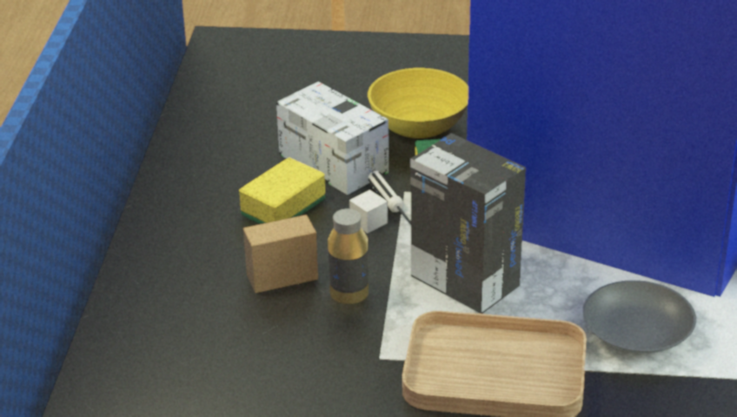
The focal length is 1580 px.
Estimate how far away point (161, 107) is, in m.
2.180
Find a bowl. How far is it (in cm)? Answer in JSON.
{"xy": [419, 101], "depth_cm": 208.9}
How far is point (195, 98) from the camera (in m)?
2.126
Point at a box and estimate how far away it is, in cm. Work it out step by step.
Position in the image: (281, 254)
Endpoints: (245, 261), (315, 246)
Apparent size = sqrt((315 - 245)^2 + (261 - 246)^2) = 72 px
Physical size ≈ 7.9 cm
Depth = focal length * physical size / apparent size = 1580 * 7.9 / 72 = 173.4 cm
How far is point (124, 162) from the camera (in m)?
1.989
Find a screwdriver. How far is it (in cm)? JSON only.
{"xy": [387, 193], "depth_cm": 190.0}
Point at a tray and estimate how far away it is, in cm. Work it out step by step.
Position in the image: (494, 365)
Endpoints: (406, 358), (583, 372)
Apparent size = sqrt((583 - 406)^2 + (372 - 358)^2) = 178 px
Physical size ≈ 18.6 cm
Depth = focal length * physical size / apparent size = 1580 * 18.6 / 178 = 165.1 cm
